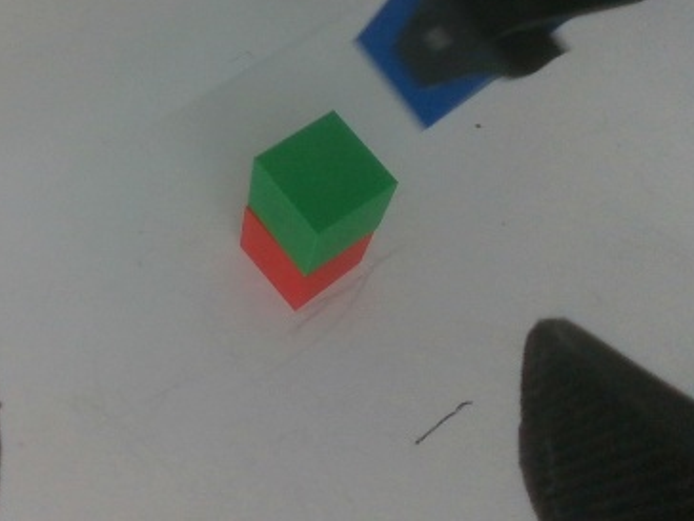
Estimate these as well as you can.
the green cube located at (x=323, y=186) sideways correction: Right 1.4 in
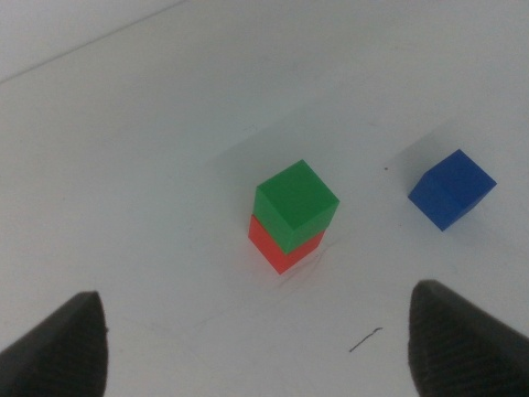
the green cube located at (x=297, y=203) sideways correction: Right 1.5 in
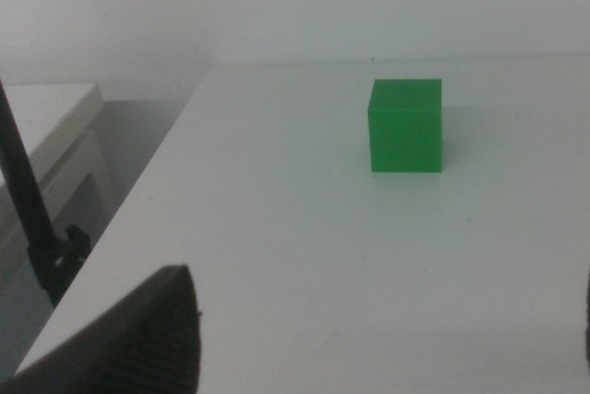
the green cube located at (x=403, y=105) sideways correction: Right 0.6 in
